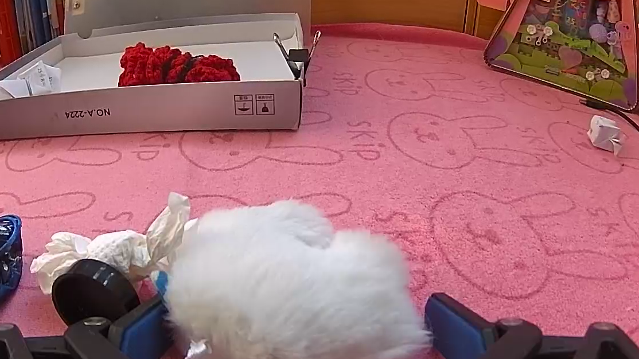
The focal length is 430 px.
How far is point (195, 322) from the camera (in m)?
0.109
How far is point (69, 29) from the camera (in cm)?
45.7
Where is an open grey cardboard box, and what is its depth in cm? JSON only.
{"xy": [128, 112], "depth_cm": 27.2}
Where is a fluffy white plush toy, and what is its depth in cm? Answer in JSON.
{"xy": [295, 289], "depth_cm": 10.9}
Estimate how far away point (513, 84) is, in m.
0.391
